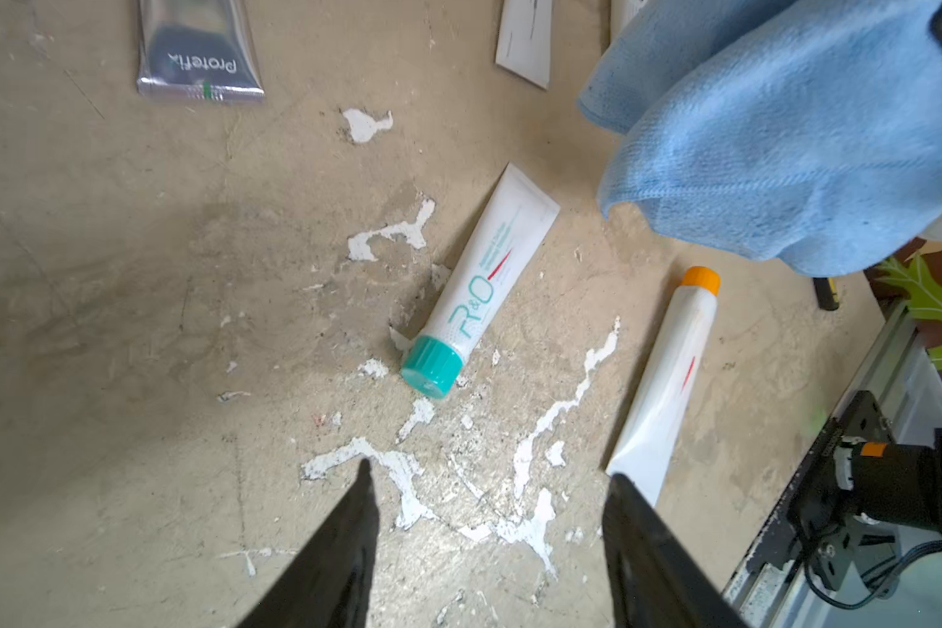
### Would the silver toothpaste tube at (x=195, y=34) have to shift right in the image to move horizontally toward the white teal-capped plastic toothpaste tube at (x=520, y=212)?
Yes

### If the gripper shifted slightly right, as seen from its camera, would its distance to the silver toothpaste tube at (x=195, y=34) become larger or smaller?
Larger

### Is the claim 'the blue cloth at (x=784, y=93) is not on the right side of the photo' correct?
No

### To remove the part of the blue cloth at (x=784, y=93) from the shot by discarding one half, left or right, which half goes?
Right

